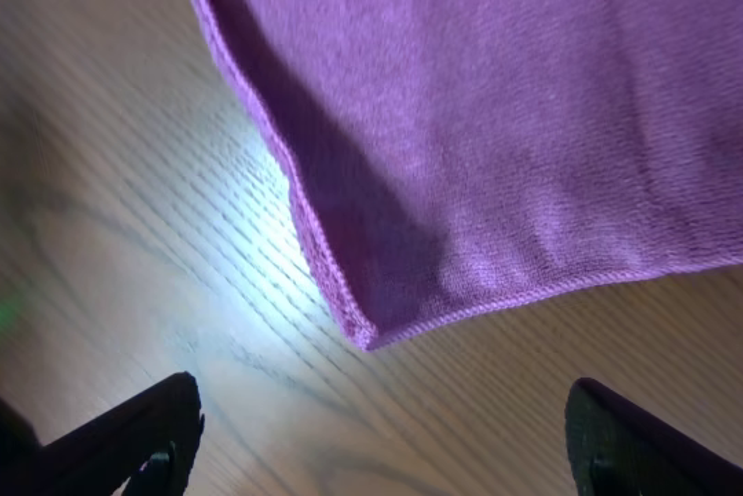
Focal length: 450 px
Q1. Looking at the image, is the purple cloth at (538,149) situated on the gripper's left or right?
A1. right

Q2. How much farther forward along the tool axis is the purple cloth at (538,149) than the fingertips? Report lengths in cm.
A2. 8.4

